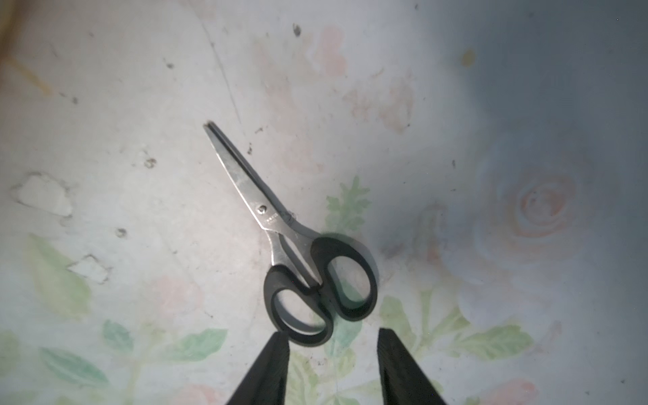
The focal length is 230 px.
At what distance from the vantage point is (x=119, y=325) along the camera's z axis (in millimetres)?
119

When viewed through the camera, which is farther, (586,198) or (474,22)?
(586,198)

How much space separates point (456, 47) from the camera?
0.316ft

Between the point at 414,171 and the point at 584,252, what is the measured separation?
125 mm

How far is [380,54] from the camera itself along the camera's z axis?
94mm

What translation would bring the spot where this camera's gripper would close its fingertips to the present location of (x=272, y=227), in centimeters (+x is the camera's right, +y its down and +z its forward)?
(-2.7, -4.1, 1.7)

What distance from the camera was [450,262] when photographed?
0.428 ft

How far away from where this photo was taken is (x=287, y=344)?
9.4cm

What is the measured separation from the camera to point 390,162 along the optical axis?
0.11 metres

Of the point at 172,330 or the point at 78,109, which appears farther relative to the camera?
the point at 172,330

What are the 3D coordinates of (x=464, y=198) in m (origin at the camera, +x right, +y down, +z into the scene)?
(0.073, -0.005, 0.119)

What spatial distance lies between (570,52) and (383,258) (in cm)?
12.2

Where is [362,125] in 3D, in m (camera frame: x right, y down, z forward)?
(0.017, -0.034, 0.102)

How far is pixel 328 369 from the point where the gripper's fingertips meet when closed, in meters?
0.07

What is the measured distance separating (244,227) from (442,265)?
110 millimetres

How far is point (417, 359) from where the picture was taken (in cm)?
15.2

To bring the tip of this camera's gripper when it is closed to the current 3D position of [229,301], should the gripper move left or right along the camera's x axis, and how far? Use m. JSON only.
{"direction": "left", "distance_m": 0.052}

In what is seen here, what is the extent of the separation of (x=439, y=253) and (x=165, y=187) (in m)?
0.14

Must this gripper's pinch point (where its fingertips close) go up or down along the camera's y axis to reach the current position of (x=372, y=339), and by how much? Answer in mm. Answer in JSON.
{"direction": "down", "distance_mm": 26}

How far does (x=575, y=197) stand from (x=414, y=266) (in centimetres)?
9.5

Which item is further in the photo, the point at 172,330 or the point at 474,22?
the point at 172,330

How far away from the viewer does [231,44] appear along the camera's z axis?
8.7 cm

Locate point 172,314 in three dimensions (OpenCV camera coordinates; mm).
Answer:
(-82, 53, 121)

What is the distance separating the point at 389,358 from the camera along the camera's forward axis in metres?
0.08

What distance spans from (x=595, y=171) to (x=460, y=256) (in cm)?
8.1
